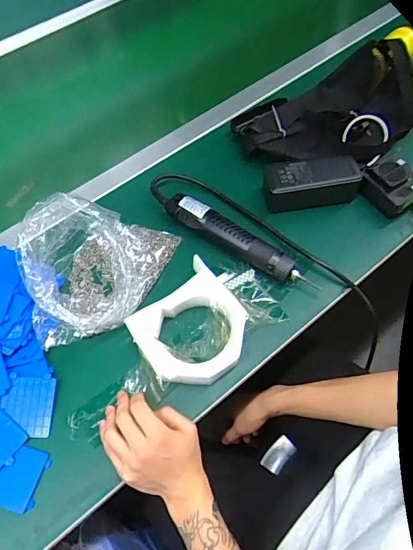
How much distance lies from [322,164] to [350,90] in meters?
0.218

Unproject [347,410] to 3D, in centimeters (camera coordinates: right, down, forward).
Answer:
(18.6, 17.8, 54.4)

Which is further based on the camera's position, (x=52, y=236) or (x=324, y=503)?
(x=52, y=236)

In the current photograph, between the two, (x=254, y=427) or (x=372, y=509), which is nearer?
(x=372, y=509)

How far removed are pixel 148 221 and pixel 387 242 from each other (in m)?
0.353

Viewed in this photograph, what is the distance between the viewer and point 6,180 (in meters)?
1.295

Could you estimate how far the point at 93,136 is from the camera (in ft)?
4.448

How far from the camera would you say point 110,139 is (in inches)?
54.30

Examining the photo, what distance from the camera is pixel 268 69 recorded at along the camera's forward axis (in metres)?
1.199

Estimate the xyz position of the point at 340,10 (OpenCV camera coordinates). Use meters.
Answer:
(0.333, -0.659, 1.030)

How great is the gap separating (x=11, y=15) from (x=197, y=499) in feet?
4.913

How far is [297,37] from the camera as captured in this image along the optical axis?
108.3cm

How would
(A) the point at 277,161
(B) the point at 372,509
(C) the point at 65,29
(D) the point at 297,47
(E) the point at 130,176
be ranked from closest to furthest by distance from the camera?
(B) the point at 372,509 → (A) the point at 277,161 → (E) the point at 130,176 → (C) the point at 65,29 → (D) the point at 297,47

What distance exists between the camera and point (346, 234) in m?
0.621

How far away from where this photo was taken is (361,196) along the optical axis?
608 mm

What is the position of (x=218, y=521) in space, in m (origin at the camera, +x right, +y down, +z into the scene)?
(0.012, 0.249, 0.418)

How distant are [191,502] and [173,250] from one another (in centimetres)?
31.2

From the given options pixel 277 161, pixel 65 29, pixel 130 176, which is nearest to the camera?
pixel 277 161

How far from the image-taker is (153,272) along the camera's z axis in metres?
0.558

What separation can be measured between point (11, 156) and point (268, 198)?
36.31 inches

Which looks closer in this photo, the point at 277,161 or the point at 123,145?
the point at 277,161

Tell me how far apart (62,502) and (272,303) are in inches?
13.04

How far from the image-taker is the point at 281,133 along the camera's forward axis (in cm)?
64.5
